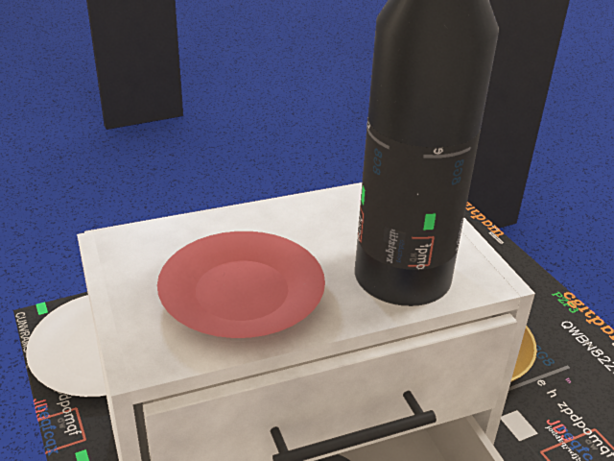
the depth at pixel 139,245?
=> roughly 69.9 cm
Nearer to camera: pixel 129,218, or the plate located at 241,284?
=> the plate located at 241,284
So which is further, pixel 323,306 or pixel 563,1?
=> pixel 563,1
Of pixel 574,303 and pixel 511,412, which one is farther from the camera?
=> pixel 574,303
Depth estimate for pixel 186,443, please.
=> roughly 59.0 cm
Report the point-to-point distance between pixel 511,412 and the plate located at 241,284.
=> roughly 43.4 cm
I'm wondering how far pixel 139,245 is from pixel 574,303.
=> roughly 66.3 cm
